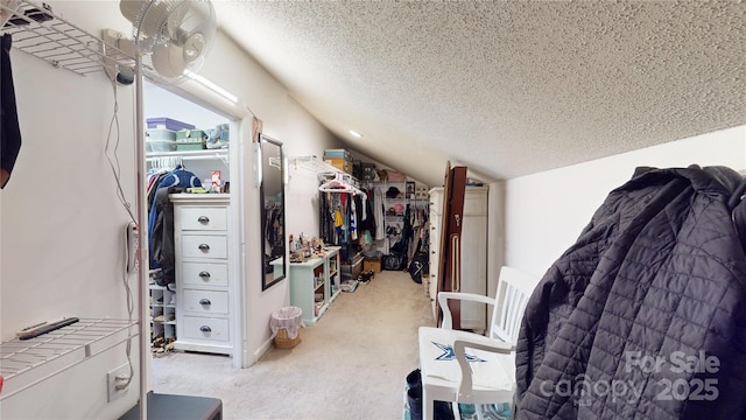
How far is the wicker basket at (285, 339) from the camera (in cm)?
268.4
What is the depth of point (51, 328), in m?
0.97
